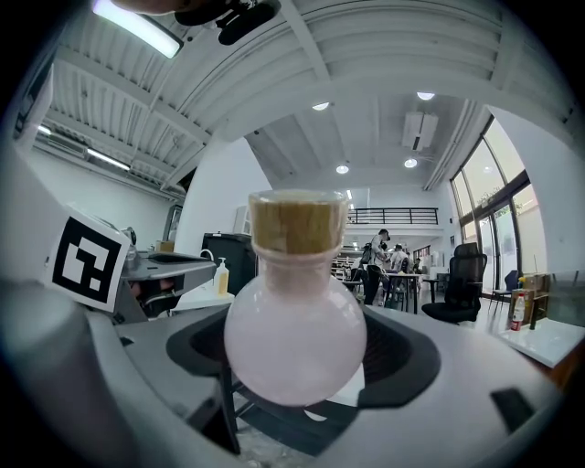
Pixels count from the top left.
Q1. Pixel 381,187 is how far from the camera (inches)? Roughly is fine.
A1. That's 220 inches.

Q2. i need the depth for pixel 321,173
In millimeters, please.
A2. Depth: 6457 millimeters.

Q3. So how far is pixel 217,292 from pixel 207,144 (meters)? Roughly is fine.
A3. Straight line: 1.94 meters.

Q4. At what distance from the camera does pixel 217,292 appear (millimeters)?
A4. 895 millimeters or so.

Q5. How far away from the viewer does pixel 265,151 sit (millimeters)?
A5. The camera is 5634 millimeters from pixel 265,151.

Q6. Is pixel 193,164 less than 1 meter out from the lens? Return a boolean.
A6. false

